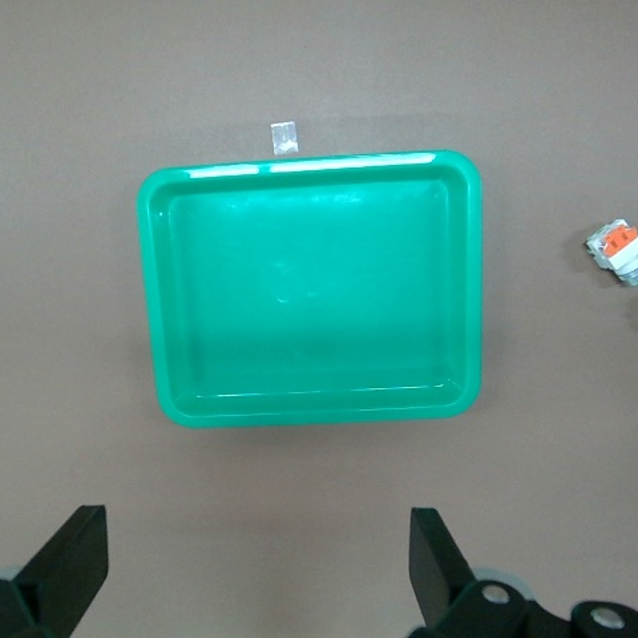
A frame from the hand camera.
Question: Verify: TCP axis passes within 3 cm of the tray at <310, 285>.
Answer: no

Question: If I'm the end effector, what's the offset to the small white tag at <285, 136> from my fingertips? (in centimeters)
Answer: right 0.2 cm, up 21.8 cm and forward 36.5 cm

